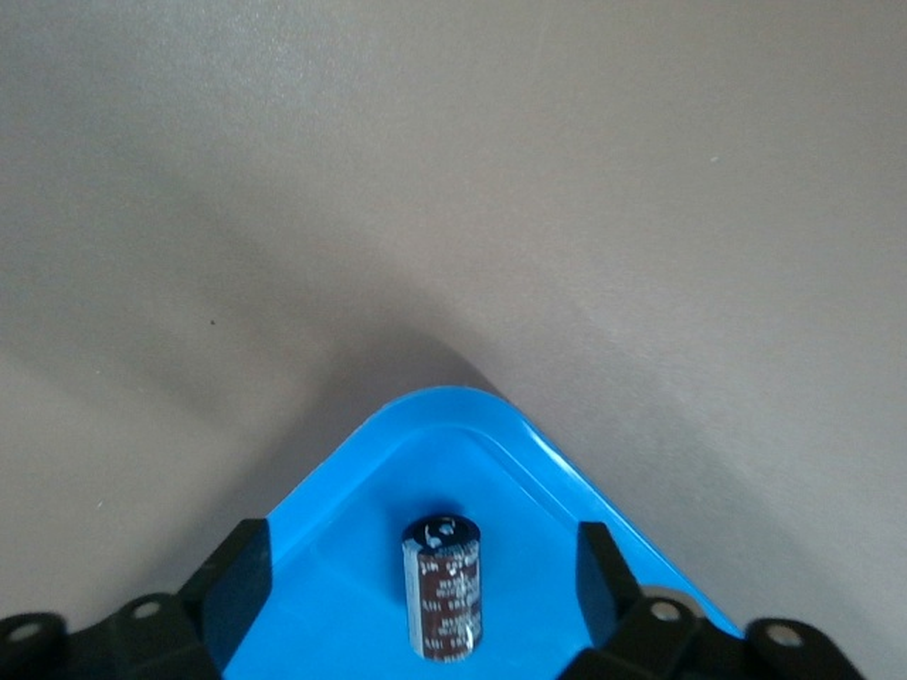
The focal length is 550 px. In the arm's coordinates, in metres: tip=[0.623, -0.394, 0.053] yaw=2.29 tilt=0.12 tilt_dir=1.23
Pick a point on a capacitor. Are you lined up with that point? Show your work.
Capacitor: pixel (442, 541)
Where the gripper would land: (423, 475)
Offset right in the image ≈ 0.006 m
Offset up in the image ≈ -0.017 m
Image right, in the arm's axes = (cos(yaw), sin(yaw)) = (cos(2.29), sin(2.29)) = (-0.659, 0.752)
Image up, in the arm's axes = (-sin(yaw), cos(yaw)) = (-0.752, -0.659)
Move = offset right × image right + offset up × image up = 0.006 × (-0.659, 0.752) + (-0.017) × (-0.752, -0.659) = (0.009, 0.016) m
Target = tip + move = (0.623, -0.394) + (0.009, 0.016) = (0.632, -0.378) m
Length of the move = √(0.009² + 0.016²) = 0.018 m
Lined up (within 0.02 m)? 0.018 < 0.02, so yes
